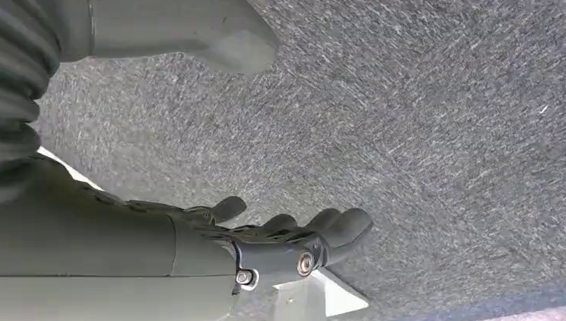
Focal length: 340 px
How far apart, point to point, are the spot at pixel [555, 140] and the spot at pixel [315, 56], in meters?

0.492

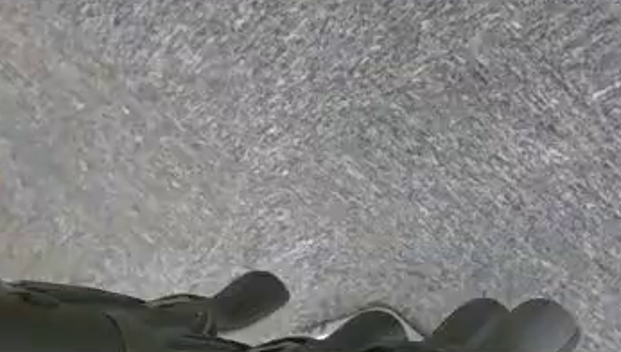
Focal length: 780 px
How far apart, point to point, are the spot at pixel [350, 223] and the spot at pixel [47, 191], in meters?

0.592

